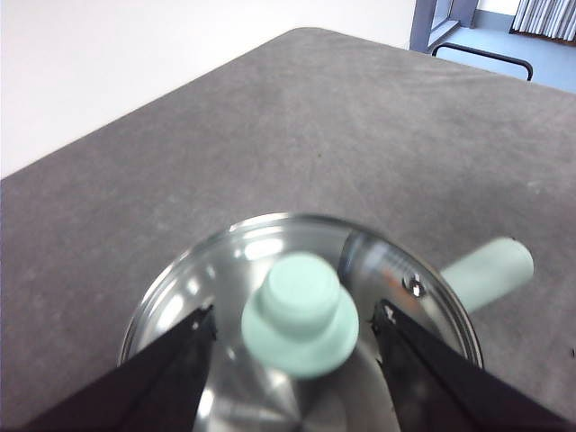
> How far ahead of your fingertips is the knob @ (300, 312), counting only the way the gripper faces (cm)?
1.7 centimetres
